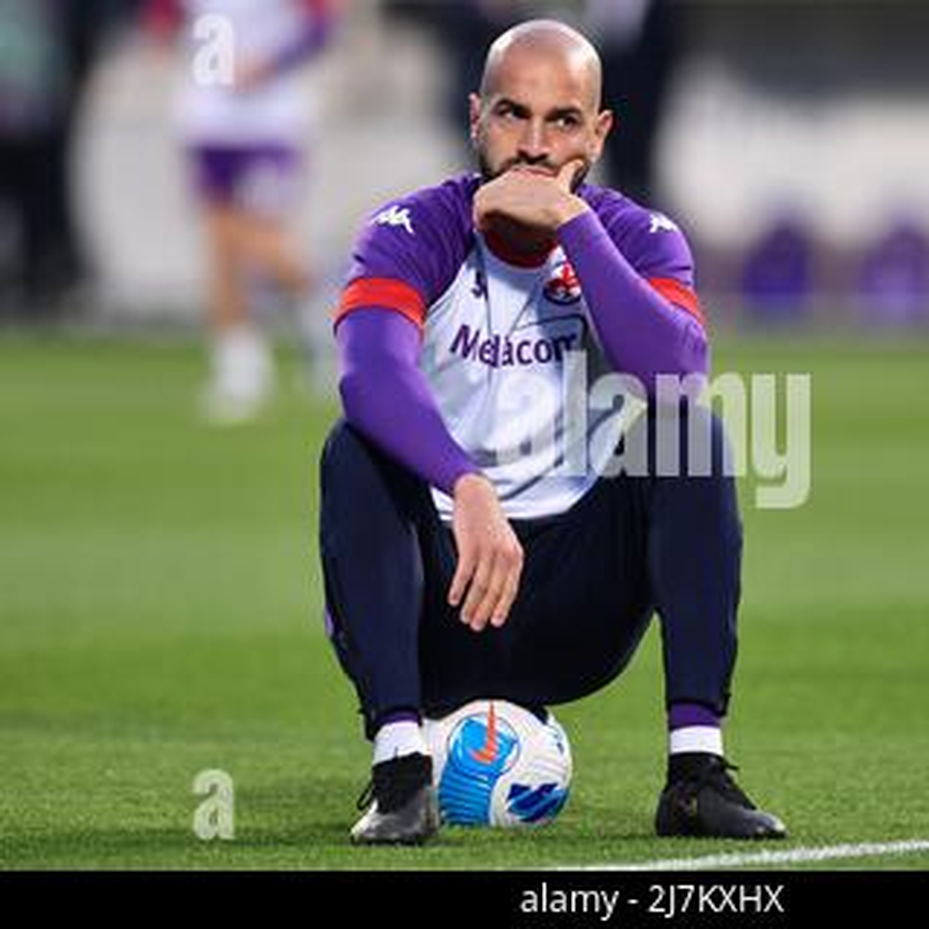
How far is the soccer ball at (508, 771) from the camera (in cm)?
1317.2
